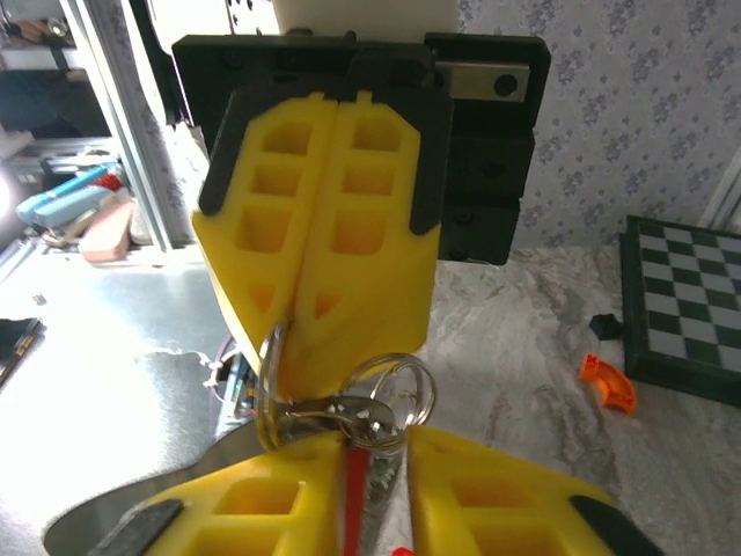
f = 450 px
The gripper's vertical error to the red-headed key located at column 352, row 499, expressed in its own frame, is 1 cm down.
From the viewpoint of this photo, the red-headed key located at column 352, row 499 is 9 cm away.
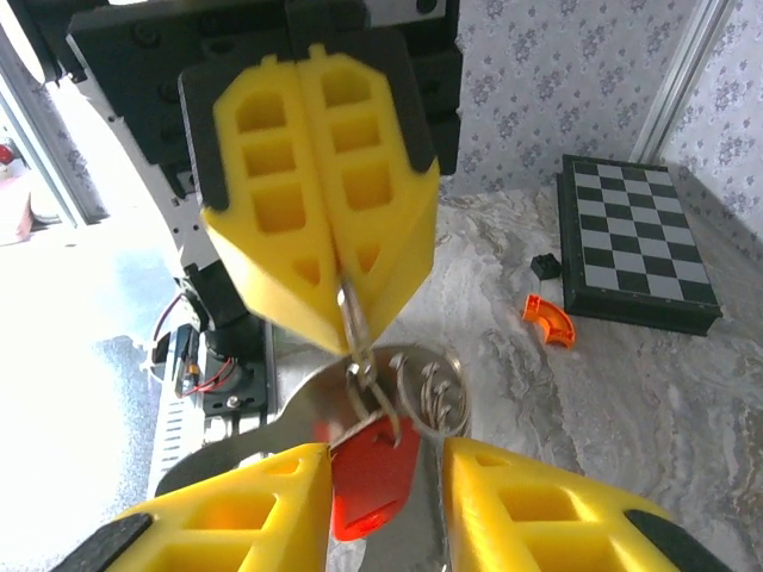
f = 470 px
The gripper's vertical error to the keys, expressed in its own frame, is 1 cm down.
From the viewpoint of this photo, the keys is 10 cm away.
